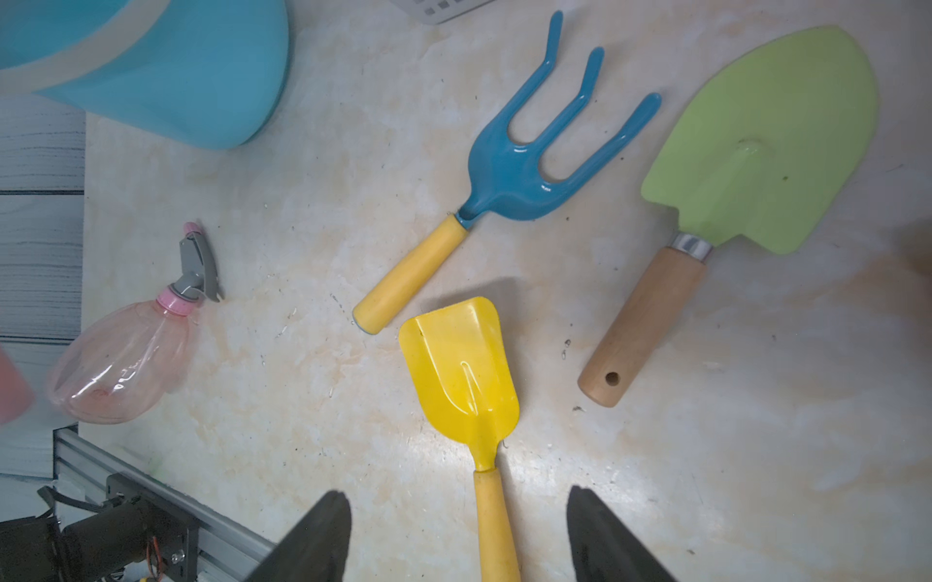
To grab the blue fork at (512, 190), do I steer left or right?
Right, that's it.
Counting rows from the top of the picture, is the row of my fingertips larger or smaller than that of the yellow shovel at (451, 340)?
The row number is larger for the fingertips.
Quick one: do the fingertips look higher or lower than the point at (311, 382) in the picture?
The fingertips are lower in the picture.
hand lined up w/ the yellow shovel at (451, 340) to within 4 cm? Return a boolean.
True
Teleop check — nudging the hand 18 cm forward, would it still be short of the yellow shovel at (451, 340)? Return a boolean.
False
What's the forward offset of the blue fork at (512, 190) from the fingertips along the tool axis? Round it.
About 14 cm.
